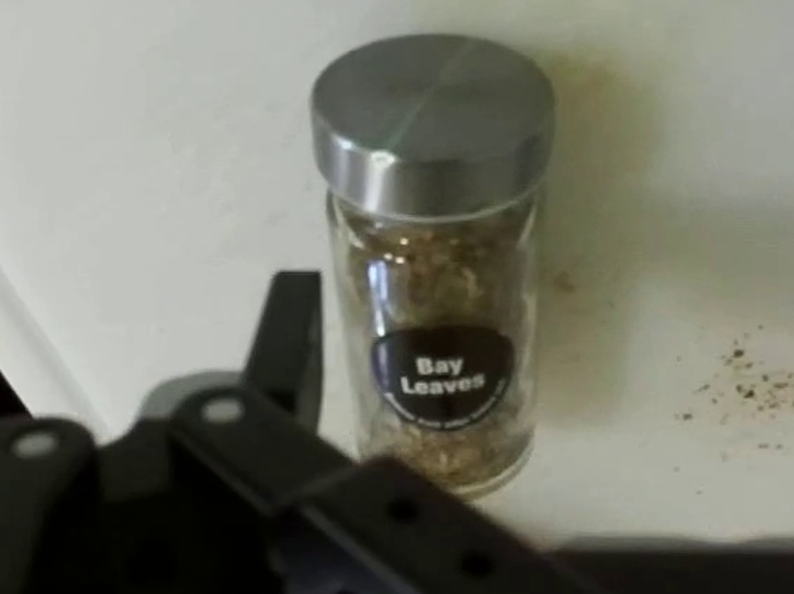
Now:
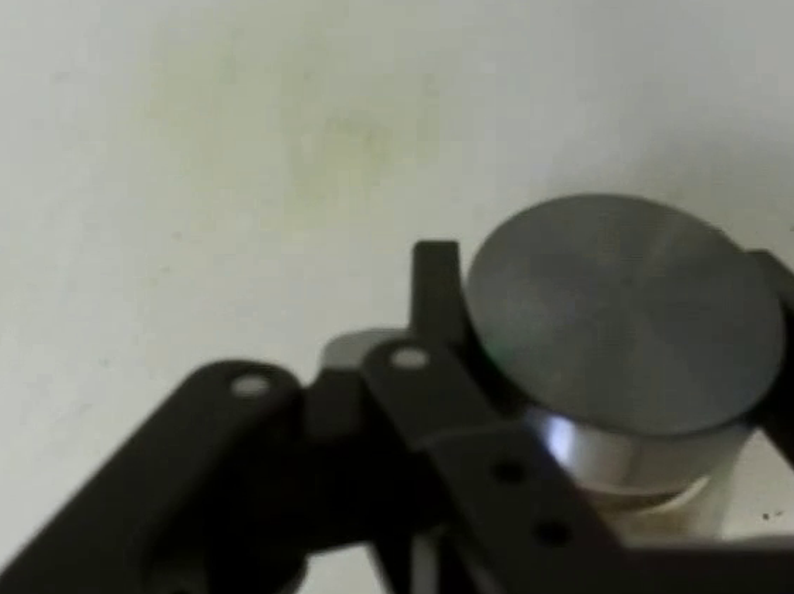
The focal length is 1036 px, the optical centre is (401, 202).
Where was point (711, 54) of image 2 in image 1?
out of view
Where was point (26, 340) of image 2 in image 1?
[246, 147]
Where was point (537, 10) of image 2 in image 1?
out of view
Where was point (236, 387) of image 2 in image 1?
on the gripper
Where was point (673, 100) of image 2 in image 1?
out of view
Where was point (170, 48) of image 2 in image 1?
out of view
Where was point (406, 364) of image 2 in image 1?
on the gripper
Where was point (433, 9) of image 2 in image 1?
out of view
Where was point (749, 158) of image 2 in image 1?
out of view
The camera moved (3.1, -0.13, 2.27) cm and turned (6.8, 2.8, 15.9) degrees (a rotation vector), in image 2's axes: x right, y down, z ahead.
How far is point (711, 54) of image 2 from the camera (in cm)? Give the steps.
Match in image 1: out of view, so can't triangulate
Depth by eye ≈ 19.2 cm
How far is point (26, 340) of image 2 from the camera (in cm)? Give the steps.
Match in image 1: (246, 147)
Lens distortion: small
Without the rotation = (246, 147) rotated by (-6.8, -2.8, -15.9) degrees = (202, 321)
Parallax in x = 202 - 26 = 176 px
Pixels from centre = 202 - 401 = -199 px
Depth = (focal length * move right - pixels from centre * move ahead) / parallax = (1036 * 3.1 - (-199) * 2.27) / 176 = (3211.6 - (-451.73)) / 176 = 3663.33 / 176 = 20.8 cm
